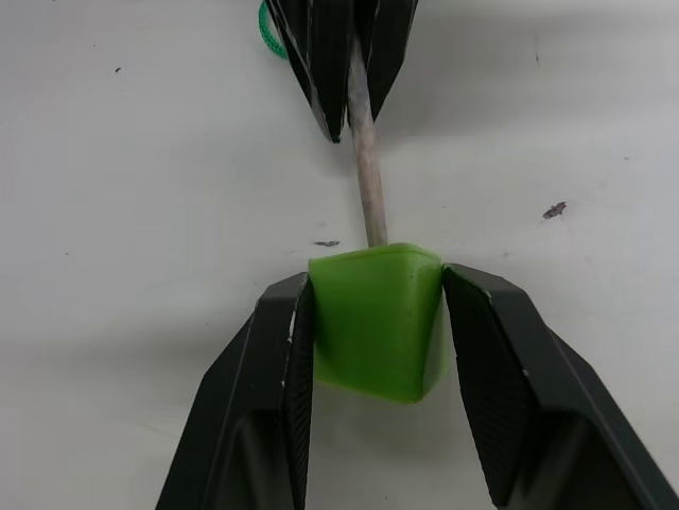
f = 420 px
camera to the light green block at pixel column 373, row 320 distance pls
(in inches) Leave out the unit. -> 3.3
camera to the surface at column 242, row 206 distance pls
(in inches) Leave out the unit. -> 4.3
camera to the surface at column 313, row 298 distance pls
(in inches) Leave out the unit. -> 3.6
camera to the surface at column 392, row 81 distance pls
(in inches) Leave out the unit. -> 3.5
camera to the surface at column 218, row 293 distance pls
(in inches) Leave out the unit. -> 4.1
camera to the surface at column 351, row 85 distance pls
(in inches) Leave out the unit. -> 3.5
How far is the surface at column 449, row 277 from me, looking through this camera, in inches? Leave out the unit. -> 3.6
